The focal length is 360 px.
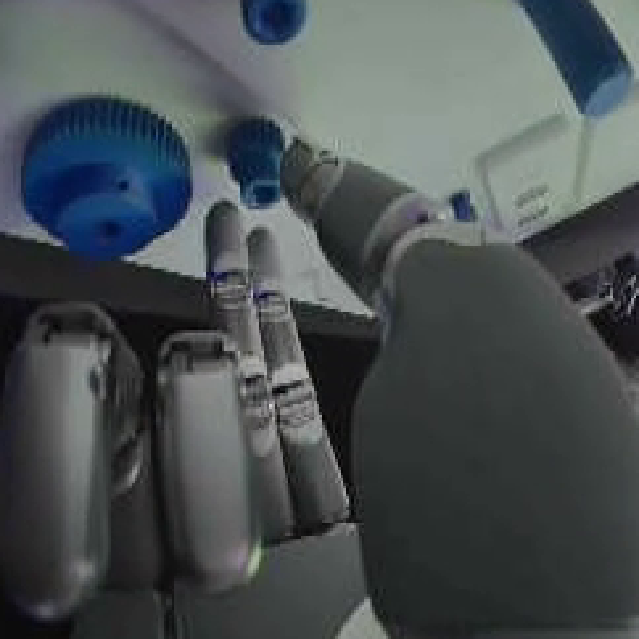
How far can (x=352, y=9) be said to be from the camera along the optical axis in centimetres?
7.9

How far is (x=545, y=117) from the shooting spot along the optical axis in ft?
0.462

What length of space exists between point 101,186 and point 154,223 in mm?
26

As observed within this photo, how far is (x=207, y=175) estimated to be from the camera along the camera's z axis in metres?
0.134

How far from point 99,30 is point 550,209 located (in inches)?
11.12

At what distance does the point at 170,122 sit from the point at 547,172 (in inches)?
7.83

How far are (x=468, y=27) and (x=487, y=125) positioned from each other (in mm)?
62

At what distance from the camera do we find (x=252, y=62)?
0.283 feet

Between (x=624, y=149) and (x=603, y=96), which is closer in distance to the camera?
(x=603, y=96)

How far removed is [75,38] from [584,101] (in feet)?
0.416

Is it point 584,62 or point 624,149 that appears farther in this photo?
point 624,149

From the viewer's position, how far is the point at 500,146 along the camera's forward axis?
0.158 m

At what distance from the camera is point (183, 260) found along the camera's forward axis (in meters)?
0.186

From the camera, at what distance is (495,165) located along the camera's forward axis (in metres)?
0.164

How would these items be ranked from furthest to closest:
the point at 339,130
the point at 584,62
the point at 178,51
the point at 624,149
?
the point at 624,149
the point at 339,130
the point at 178,51
the point at 584,62

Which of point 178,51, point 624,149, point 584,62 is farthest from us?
point 624,149

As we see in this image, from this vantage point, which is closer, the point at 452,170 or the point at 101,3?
the point at 101,3

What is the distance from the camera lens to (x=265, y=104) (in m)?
0.108

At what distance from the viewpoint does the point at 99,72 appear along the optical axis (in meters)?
0.081

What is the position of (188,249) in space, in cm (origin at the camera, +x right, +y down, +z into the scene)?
(-6.8, -2.9, 17.8)

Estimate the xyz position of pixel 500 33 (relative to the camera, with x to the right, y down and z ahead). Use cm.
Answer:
(5.6, -7.5, 9.1)

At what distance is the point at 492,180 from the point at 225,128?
5.62 inches

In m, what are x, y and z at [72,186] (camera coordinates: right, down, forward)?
(-0.078, -0.033, 0.094)
